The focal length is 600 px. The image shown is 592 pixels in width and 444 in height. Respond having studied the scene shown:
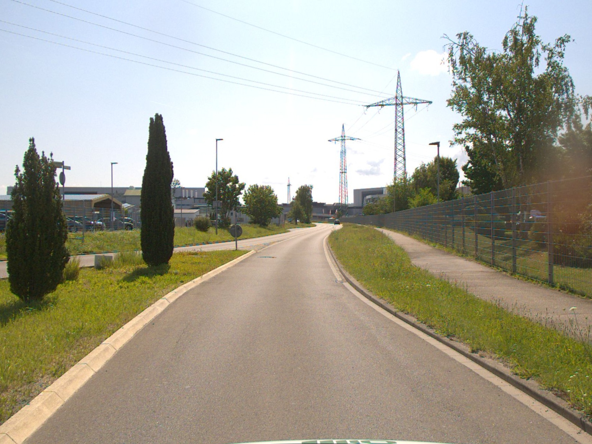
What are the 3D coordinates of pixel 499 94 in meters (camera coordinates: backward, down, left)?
(-23.60, -4.86, -8.14)

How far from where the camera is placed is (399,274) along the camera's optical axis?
543 inches

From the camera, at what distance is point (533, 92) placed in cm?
2319

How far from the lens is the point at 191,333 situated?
832 cm

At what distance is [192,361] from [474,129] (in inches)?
863

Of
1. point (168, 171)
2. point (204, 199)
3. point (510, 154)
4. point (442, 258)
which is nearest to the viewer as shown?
point (168, 171)

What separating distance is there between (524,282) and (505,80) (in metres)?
11.3

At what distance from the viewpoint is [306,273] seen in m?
17.5

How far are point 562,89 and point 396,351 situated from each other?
67.3ft

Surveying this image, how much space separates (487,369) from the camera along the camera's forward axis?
6.22 metres

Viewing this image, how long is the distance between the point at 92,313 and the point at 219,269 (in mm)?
8246

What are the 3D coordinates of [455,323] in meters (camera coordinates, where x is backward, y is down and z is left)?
(-7.95, 1.30, -2.14)

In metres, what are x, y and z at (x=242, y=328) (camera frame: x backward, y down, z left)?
(-8.81, 1.48, 0.79)

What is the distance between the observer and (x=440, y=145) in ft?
101

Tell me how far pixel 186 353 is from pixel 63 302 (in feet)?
13.3

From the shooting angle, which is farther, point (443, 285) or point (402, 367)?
point (443, 285)

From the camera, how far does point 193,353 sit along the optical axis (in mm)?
7033

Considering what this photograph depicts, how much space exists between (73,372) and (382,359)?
10.6 ft

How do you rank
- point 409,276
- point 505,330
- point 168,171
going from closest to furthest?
point 505,330 < point 409,276 < point 168,171

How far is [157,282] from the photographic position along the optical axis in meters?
14.0

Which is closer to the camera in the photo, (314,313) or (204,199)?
(314,313)

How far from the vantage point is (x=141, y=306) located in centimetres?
1070

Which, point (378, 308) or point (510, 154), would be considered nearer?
point (378, 308)
